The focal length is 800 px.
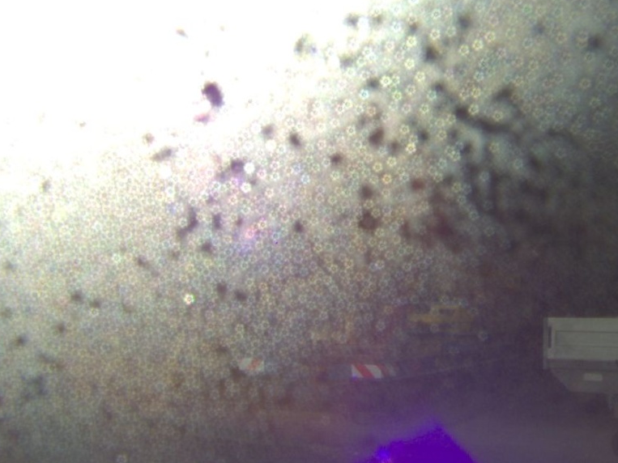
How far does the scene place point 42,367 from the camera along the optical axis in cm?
1069

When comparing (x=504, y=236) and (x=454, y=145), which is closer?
(x=454, y=145)

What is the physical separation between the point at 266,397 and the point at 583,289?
12823 mm

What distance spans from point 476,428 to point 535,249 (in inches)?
525

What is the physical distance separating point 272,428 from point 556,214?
47.1 ft

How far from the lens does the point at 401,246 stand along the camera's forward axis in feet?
46.0

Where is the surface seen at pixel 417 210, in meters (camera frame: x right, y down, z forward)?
(3.09, -0.55, 22.73)

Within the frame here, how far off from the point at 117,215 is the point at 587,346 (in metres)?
19.5

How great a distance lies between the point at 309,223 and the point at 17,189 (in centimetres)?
1613

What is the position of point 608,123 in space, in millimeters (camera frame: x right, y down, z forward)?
(5807, -2002, 15668)

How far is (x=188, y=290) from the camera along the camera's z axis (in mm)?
9895

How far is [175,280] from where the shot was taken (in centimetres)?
1096

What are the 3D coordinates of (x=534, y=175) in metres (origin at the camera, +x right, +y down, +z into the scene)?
(5.56, -1.32, 19.78)

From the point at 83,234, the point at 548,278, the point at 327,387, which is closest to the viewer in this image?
the point at 327,387

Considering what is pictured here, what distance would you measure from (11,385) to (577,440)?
20.4 ft

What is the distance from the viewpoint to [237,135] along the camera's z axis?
58.4 feet

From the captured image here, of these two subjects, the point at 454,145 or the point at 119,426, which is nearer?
the point at 119,426

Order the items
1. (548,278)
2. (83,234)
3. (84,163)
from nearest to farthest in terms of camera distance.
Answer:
(548,278)
(84,163)
(83,234)

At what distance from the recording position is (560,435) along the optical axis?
797 centimetres

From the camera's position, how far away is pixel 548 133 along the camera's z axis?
16316 millimetres

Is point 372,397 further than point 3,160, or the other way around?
point 3,160

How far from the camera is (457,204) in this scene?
22.1 meters

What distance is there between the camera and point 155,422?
873cm
